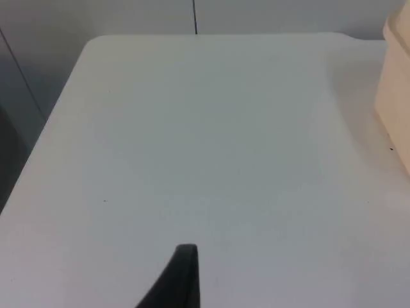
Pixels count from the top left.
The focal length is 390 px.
**Depth of the spot at pixel (381,232) from the viewer? Tell me briefly.**
I'd say 44.2 cm.

**How long would a straight line from the plain white table at (191,141) to the spot at pixel (154,37) be? Tell me briefly.**
About 31.0 cm apart.

**depth from camera for the plain white table at (191,141)
Tell me briefly.**
The camera is 55.6 cm from the plain white table at (191,141).

**Figure out whether the spot at pixel (63,287) or the spot at pixel (154,37) is nearer the camera. Tell me briefly.**
The nearer one is the spot at pixel (63,287).

**Give me the range from the camera to the spot at pixel (280,104). Tell me briefly.**
It's 60.7 cm away.

**Is the camera more than 100 cm away from the spot at pixel (277,231)? (Y/N)**
N

**Depth of the spot at pixel (84,16) from the viewer? Tell me briefly.**
Maybe 75.9 cm.

